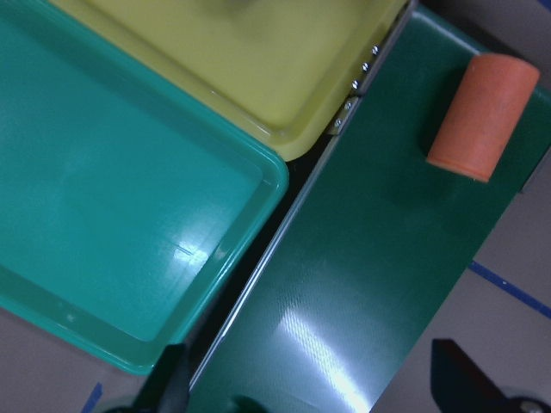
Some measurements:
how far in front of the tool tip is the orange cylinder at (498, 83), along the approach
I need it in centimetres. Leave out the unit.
12.4
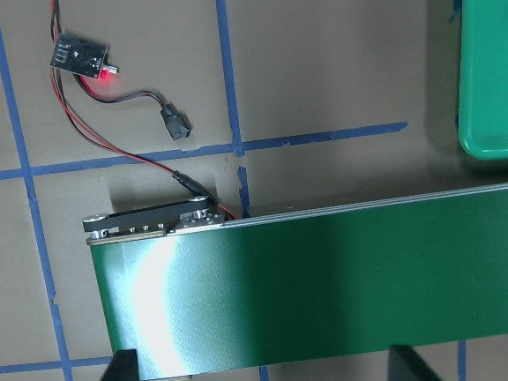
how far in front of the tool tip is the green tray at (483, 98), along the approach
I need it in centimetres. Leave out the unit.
29.7
